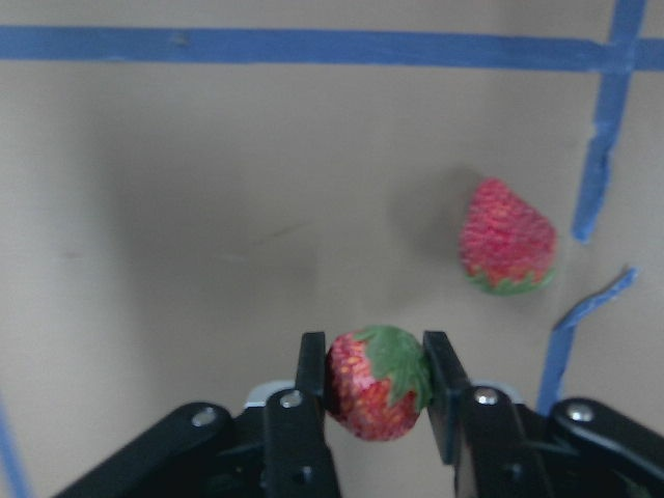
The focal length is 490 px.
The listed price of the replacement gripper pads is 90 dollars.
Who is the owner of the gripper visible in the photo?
The photo cannot show that.
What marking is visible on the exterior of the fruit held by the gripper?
Small, pale, seed-like specks.
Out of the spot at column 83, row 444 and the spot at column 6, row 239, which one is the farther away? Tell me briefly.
The spot at column 83, row 444, it's more distant.
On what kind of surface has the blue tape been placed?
A plain, light greyish surface.
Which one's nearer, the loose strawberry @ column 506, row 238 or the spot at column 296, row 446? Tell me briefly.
The spot at column 296, row 446, it seems.
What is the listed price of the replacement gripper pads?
The listed price of the replacement gripper pads is 90 dollars.
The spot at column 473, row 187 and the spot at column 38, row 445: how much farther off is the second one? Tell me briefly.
By about 4.0 cm.
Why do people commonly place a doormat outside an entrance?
People use a doormat so that dirt and moisture can be wiped from shoes before entering.
